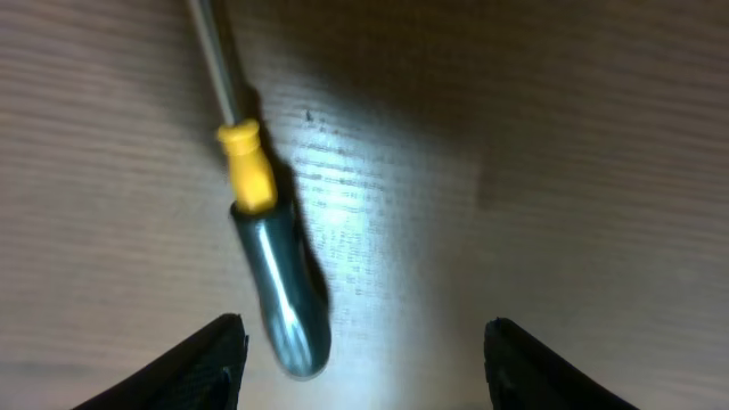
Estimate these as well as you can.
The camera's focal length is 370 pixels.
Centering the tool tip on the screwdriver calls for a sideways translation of 2.4 cm left.
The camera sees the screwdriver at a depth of 12.5 cm.
